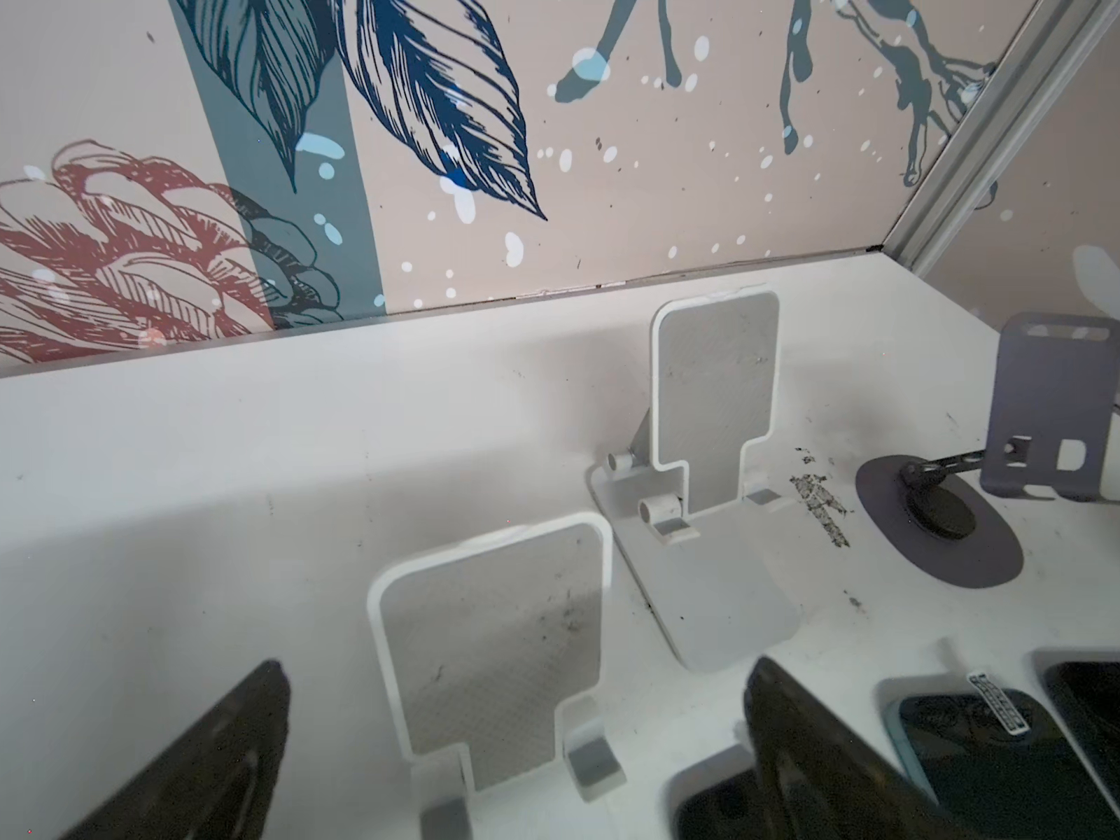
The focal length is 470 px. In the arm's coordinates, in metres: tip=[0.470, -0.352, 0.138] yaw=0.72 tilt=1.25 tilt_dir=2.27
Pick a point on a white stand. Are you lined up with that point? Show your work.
White stand: at (492, 655)
Going straight down, the gripper lands at: (489, 766)
Gap right in the image: about -0.003 m
Gap up in the image: about 0.017 m
Image right, in the arm's axes = (cos(yaw), sin(yaw)) = (cos(0.72), sin(0.72)) = (0.752, 0.659)
Image up, in the arm's axes = (-sin(yaw), cos(yaw)) = (-0.659, 0.752)
Move = gap right * image right + gap up * image up = -0.003 * (0.752, 0.659) + 0.017 * (-0.659, 0.752) = (-0.013, 0.011) m
Goal = tip + move = (0.470, -0.352) + (-0.013, 0.011) = (0.457, -0.341) m
Length of the move = sqrt((-0.013)^2 + 0.011^2) = 0.017 m
Lined up (within 0.02 m)? 0.017 < 0.02, so yes
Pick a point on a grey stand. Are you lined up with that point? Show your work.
Grey stand: at (1052, 407)
Going straight down, the gripper lands at: (489, 766)
Gap right in the image: about 0.262 m
Gap up in the image: about 0.126 m
Image right, in the arm's axes = (cos(yaw), sin(yaw)) = (cos(0.72), sin(0.72)) = (0.752, 0.659)
Image up, in the arm's axes = (-sin(yaw), cos(yaw)) = (-0.659, 0.752)
Move = gap right * image right + gap up * image up = 0.262 * (0.752, 0.659) + 0.126 * (-0.659, 0.752) = (0.114, 0.267) m
Goal = tip + move = (0.470, -0.352) + (0.114, 0.267) = (0.584, -0.085) m
Length of the move = sqrt(0.114^2 + 0.267^2) = 0.290 m
Lined up (within 0.02 m)? 0.290 >= 0.02, so no
